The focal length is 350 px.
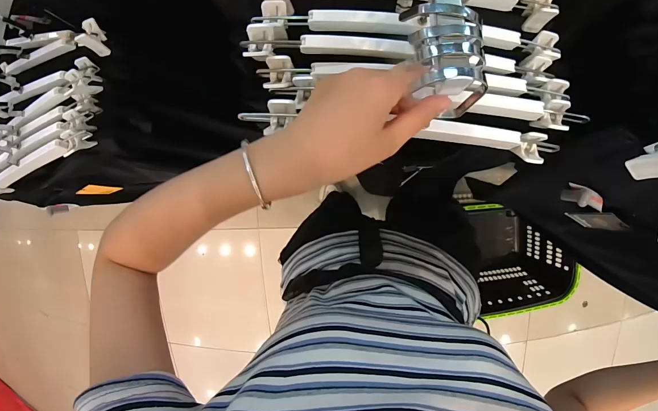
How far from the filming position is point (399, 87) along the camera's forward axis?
0.21 m

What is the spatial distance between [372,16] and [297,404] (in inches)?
11.86

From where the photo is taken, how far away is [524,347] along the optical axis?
1.41 meters

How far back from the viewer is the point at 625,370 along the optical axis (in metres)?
0.29

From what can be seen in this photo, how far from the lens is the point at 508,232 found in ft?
4.49

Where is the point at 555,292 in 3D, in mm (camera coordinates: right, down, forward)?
(770, 308, 1000)

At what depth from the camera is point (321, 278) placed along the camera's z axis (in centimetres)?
46.0

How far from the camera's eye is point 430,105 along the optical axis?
0.785 feet

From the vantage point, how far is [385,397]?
19.8 cm

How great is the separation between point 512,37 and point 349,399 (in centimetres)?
33.0

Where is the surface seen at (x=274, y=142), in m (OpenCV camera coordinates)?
(-0.038, -0.042, 0.234)

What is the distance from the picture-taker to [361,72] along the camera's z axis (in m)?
0.21

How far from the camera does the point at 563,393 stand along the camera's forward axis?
1.090ft

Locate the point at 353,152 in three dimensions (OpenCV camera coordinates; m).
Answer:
(0.015, -0.034, 0.227)
